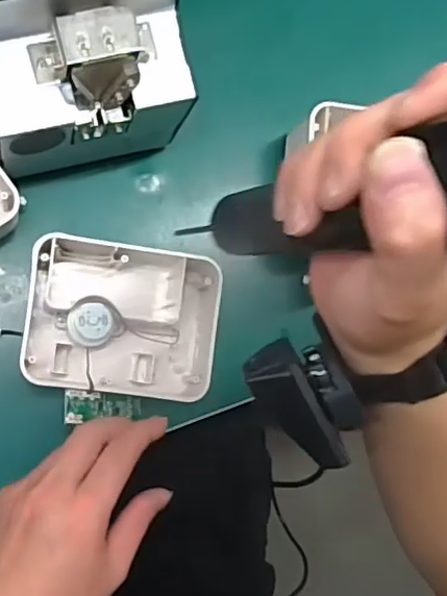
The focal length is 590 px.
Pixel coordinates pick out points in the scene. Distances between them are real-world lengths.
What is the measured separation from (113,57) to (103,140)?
0.066 m

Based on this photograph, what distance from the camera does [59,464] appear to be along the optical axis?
0.315 meters

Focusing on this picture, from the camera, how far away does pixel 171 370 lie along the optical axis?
1.428 feet

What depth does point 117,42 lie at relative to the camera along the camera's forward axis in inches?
13.45

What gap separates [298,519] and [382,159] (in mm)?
512

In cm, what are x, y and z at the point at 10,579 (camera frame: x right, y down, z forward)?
(-11.2, 15.1, 28.4)

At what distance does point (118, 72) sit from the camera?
353mm

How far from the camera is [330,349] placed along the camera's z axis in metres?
0.308

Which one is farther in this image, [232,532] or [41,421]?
[232,532]

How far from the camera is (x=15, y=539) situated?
0.290m

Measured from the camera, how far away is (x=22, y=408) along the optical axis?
40.1 centimetres

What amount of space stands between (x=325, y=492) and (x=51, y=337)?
37.0 cm

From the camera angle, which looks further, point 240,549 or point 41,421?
point 240,549

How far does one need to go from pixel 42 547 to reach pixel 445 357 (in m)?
0.219

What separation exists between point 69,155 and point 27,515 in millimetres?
231

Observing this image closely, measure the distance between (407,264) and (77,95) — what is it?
0.233 m

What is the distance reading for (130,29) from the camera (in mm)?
344

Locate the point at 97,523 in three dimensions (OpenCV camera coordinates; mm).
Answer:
(-67, 122, 297)

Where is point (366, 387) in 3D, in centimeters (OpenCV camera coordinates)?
(6.7, 4.6, 30.3)

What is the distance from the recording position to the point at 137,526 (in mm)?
337
